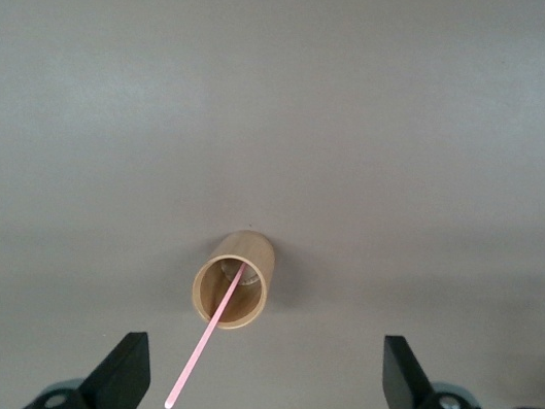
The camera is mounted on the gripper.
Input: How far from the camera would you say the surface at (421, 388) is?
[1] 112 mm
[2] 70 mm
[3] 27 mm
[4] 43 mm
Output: 1
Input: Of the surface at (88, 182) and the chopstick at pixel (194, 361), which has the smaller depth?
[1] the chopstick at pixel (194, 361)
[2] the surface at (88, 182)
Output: 1
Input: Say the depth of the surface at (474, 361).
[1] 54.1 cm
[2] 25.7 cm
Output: 1
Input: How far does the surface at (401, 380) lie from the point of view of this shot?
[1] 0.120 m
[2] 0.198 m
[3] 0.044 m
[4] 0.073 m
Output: 1
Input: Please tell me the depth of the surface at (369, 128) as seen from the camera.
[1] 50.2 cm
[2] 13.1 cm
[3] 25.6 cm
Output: 1
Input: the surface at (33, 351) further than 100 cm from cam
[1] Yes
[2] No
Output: 2
